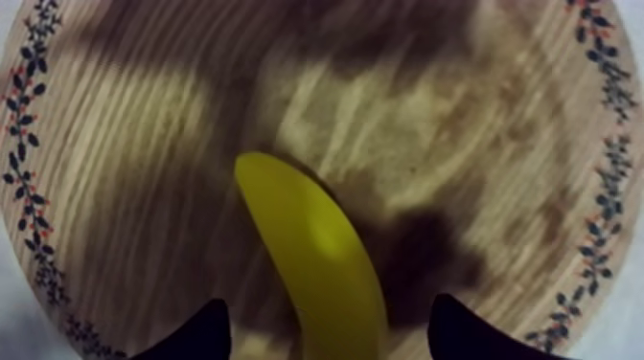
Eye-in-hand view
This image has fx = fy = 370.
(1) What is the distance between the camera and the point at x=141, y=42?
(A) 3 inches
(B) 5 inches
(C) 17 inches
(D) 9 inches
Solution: (B)
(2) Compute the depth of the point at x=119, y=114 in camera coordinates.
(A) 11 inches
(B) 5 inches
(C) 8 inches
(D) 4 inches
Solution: (B)
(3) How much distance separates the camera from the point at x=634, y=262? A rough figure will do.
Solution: 6 inches
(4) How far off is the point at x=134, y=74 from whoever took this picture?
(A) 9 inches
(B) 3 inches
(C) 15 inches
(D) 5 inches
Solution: (D)
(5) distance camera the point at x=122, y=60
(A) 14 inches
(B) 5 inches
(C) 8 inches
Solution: (B)
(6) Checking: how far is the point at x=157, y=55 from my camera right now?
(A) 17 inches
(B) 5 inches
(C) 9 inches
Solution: (B)
